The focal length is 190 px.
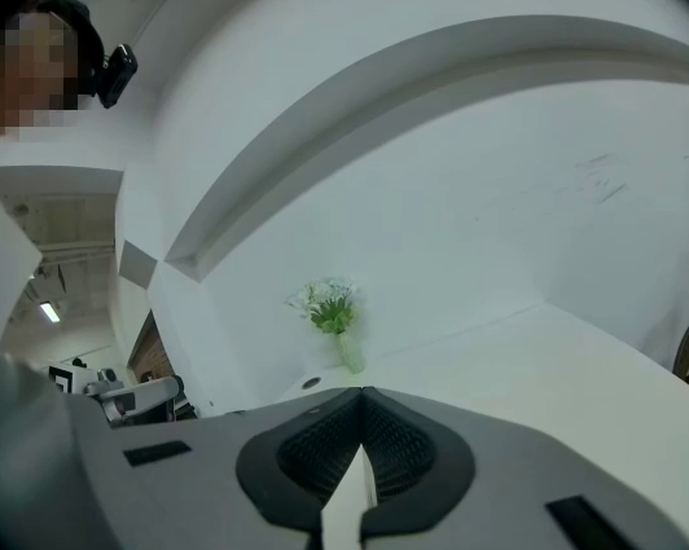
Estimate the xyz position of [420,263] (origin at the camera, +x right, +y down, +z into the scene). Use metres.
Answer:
(0.198, -0.033, 0.491)

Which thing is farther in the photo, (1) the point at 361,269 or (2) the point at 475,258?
(1) the point at 361,269

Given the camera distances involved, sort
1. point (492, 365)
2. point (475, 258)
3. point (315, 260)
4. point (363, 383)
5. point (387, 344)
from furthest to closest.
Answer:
1. point (315, 260)
2. point (387, 344)
3. point (363, 383)
4. point (475, 258)
5. point (492, 365)

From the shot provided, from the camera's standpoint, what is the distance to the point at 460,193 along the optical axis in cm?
43.3

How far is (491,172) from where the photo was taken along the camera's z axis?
15.44 inches

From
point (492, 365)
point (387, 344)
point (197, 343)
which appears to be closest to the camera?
point (492, 365)

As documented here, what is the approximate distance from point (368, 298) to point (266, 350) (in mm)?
525

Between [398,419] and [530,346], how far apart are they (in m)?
0.437

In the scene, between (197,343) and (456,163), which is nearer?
(456,163)

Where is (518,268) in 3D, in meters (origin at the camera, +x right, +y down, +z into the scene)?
(0.432, -0.025, 0.381)

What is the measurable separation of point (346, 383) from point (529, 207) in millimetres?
682

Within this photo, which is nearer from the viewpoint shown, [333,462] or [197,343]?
[333,462]

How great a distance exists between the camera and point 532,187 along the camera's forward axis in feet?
1.138

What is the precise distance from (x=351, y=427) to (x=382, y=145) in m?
0.632

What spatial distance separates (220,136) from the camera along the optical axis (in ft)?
1.891

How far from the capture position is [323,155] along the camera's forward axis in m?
0.594

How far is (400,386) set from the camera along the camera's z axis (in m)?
0.389

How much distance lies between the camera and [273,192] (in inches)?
27.19

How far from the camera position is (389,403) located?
83 mm

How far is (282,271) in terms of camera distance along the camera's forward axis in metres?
0.694

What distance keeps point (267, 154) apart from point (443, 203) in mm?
571

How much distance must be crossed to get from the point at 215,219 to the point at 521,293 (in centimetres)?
114.6

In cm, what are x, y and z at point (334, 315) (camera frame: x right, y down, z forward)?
(-2.6, 10.2, 49.2)
